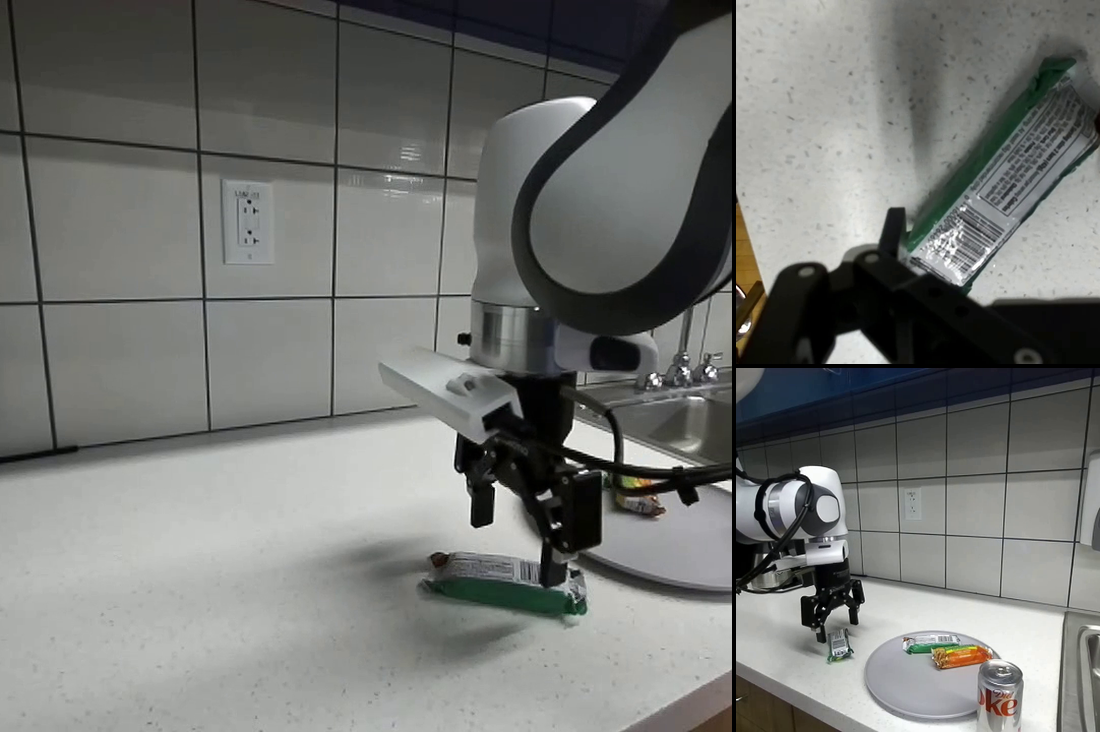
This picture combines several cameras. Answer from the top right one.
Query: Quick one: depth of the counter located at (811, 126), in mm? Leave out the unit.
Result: 184
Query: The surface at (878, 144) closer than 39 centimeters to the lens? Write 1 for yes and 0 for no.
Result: 1
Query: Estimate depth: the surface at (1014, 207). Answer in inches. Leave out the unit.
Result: 6.7
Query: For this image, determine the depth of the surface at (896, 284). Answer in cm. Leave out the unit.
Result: 9.8
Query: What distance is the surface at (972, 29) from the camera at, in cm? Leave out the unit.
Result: 16.4
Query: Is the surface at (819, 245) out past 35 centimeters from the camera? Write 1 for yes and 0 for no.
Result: 0
